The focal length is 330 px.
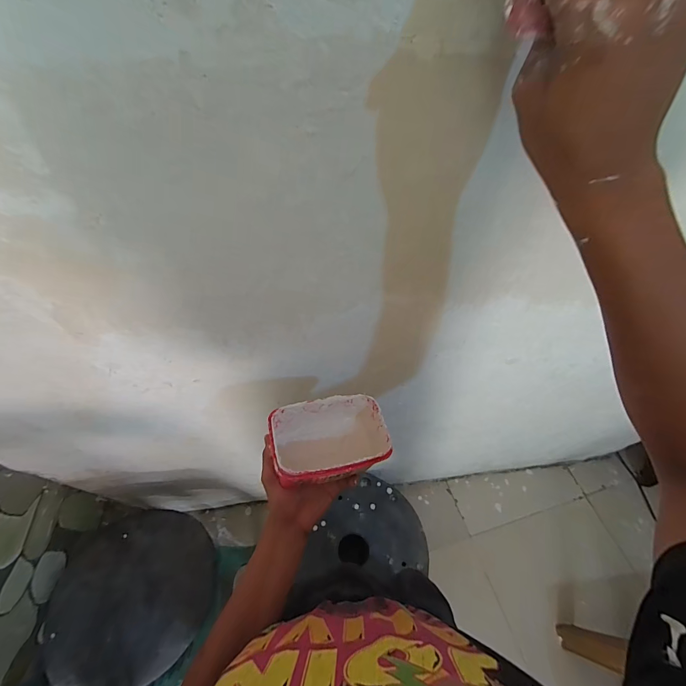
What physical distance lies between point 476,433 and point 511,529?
69.9cm

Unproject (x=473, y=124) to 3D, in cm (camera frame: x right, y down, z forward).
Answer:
(11.5, -19.2, 29.3)

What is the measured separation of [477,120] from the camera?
0.951ft

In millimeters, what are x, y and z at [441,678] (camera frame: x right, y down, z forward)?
(68, 233, 232)

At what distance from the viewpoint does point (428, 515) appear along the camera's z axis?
4.887 ft

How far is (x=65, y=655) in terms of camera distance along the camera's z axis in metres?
0.739

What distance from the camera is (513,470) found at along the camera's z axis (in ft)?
5.182

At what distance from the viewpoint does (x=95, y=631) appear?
29.85 inches

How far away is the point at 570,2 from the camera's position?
6.45 inches

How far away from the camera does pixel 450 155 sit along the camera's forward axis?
0.319m

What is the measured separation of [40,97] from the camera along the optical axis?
0.249 meters

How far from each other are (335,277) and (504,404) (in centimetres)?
70.5

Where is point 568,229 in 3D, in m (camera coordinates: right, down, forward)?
(0.161, -0.081, 0.238)

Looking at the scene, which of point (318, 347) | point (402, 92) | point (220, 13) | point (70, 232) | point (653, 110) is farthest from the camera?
point (318, 347)

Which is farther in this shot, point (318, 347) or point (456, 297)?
point (318, 347)

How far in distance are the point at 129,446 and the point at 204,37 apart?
859 mm

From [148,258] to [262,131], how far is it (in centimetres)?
18.5

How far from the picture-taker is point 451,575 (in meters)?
1.367

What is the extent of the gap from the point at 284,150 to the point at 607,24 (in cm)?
22.4

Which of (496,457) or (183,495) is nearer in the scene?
(183,495)

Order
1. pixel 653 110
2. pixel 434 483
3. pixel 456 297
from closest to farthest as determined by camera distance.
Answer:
1. pixel 653 110
2. pixel 456 297
3. pixel 434 483

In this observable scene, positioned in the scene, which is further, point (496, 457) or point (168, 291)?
point (496, 457)

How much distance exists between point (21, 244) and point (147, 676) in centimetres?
96.5
